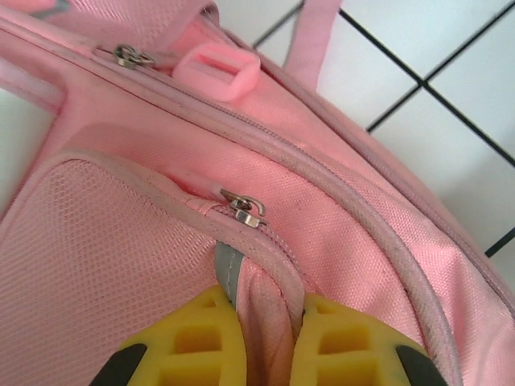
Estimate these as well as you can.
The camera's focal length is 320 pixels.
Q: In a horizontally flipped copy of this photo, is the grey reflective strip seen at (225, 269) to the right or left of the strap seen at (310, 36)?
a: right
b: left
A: a: right
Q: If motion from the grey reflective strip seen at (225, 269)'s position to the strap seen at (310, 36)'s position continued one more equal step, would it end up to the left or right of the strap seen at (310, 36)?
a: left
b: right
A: b: right
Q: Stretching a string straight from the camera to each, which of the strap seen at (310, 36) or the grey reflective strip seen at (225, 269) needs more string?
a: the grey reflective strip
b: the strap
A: b: the strap
